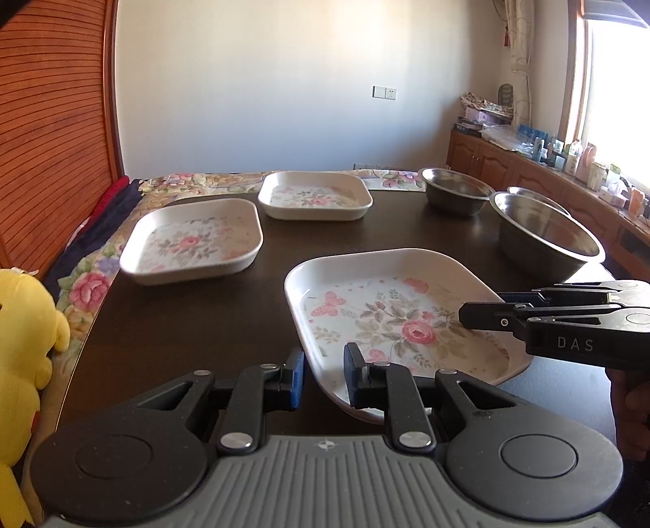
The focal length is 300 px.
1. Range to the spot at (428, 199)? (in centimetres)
42.9 cm
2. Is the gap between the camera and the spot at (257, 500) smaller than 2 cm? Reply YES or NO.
NO
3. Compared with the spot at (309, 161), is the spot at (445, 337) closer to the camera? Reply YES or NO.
YES
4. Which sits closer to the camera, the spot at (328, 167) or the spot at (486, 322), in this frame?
The spot at (486, 322)
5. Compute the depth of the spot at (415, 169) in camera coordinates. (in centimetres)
213.3 cm
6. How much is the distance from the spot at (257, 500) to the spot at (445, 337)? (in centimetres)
16.1 cm
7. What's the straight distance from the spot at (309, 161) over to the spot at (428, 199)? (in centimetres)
172.7 cm
